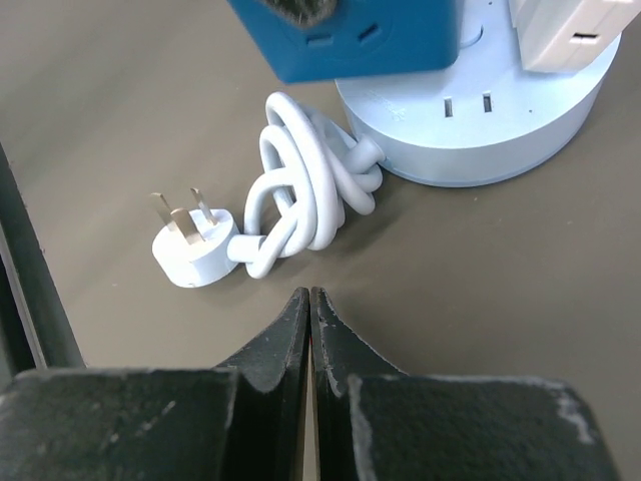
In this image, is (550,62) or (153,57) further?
(153,57)

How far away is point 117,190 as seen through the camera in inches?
8.81

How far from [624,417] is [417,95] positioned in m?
0.124

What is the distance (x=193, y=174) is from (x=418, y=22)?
143 millimetres

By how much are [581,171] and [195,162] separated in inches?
6.99

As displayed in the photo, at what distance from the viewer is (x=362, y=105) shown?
14.6cm

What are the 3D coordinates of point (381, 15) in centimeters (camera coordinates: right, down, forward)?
(1.6, -5.9, 10.0)

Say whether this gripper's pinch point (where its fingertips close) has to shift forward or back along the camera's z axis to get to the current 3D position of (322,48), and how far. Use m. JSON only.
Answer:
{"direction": "back", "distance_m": 0.036}

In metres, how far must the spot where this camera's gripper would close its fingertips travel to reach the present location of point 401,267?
0.038

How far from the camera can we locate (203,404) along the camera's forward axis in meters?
0.032

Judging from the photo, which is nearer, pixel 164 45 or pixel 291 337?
pixel 291 337

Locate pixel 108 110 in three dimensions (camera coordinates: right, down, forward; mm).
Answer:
(-135, -85, 249)

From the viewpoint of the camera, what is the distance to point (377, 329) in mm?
153

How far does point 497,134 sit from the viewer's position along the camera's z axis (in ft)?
0.421

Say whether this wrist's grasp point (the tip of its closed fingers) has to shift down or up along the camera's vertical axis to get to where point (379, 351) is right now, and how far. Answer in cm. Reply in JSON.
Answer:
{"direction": "down", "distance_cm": 2.1}

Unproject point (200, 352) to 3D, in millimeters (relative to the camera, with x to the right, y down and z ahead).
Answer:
(-53, 48, 175)

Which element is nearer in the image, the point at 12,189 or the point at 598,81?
the point at 598,81

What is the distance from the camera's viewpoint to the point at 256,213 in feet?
0.558

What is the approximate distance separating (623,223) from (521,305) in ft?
0.148

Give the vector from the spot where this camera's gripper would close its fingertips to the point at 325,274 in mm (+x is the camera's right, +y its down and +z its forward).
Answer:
(6, -7, 18)

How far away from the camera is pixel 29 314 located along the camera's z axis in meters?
0.224

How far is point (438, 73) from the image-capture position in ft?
0.464

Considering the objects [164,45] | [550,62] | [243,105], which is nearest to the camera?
[550,62]

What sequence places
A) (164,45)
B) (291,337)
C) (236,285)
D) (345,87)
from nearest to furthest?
(291,337) < (345,87) < (236,285) < (164,45)

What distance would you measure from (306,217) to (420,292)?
0.053 metres

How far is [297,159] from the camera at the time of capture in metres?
0.136
